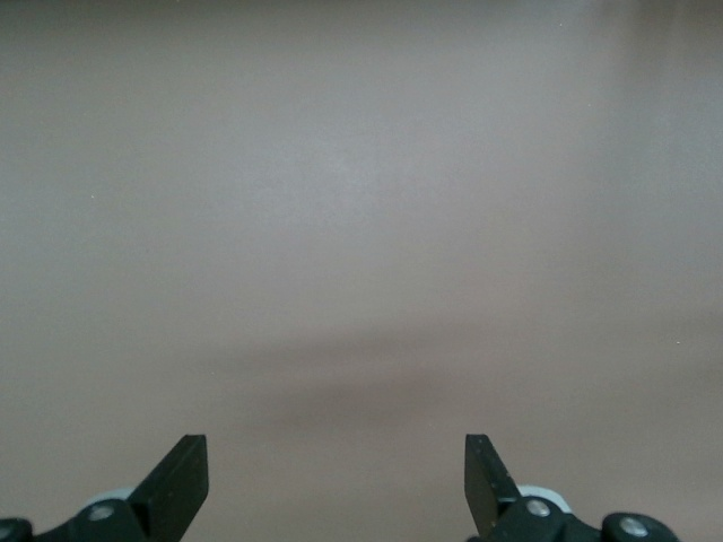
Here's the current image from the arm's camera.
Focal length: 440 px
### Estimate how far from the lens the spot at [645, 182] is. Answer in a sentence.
The spot at [645, 182] is at a depth of 24.1 in.

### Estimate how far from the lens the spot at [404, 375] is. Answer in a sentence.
The spot at [404, 375] is at a depth of 24.5 in.

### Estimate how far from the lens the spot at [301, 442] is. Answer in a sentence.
The spot at [301, 442] is at a depth of 24.5 in.

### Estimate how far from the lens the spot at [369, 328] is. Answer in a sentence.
The spot at [369, 328] is at a depth of 24.1 in.

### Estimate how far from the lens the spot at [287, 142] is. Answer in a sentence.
The spot at [287, 142] is at a depth of 23.0 in.

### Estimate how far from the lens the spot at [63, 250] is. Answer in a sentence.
The spot at [63, 250] is at a depth of 23.0 in.

